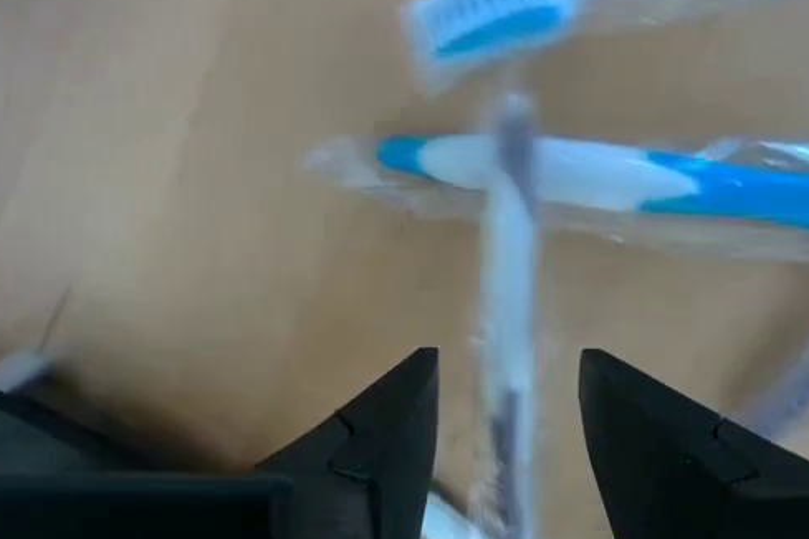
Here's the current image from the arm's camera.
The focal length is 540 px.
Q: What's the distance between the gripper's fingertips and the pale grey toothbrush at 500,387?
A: 1.0 inches
